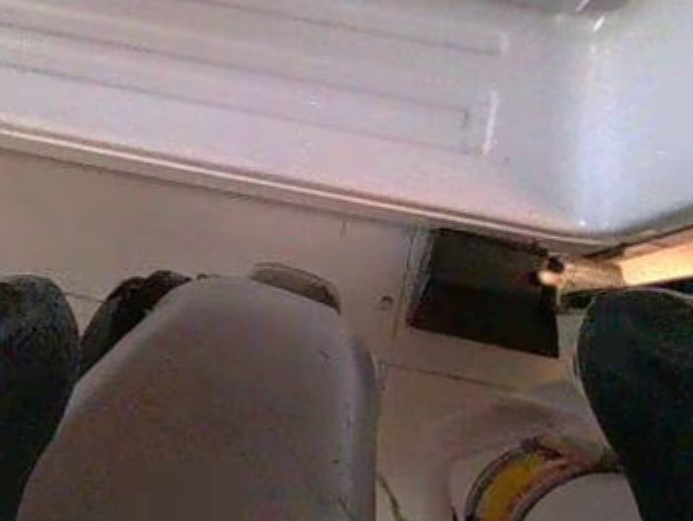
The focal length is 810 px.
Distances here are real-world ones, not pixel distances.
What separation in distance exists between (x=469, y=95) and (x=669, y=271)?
0.457 feet

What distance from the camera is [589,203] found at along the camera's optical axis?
1.422 ft

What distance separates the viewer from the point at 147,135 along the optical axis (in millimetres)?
438

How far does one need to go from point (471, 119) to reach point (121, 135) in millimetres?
191

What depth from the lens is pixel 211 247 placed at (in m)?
0.534

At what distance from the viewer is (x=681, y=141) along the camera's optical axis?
0.356m

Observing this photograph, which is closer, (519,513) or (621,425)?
(621,425)

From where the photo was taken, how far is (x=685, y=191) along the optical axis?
0.342 m

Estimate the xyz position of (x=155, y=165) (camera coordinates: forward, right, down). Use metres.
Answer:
(0.488, -0.117, -0.058)

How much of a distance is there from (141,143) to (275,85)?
0.262 ft

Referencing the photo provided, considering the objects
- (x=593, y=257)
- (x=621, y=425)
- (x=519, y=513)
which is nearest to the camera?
(x=621, y=425)

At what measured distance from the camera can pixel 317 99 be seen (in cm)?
44.2

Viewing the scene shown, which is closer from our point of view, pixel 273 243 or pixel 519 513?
pixel 519 513

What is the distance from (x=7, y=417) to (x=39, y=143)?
0.447 m

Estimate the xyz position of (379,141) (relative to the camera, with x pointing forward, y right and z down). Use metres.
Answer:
(0.443, 0.018, -0.065)

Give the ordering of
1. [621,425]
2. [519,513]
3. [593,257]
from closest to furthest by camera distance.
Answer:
[621,425], [519,513], [593,257]

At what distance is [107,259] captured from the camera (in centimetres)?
53.8

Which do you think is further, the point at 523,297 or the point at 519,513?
the point at 523,297

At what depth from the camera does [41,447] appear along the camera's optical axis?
0.095m

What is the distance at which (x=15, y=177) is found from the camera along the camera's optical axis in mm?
538

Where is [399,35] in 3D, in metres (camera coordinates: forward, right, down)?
(0.437, 0.028, -0.122)

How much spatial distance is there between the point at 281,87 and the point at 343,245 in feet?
0.422

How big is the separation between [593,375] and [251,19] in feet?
1.232
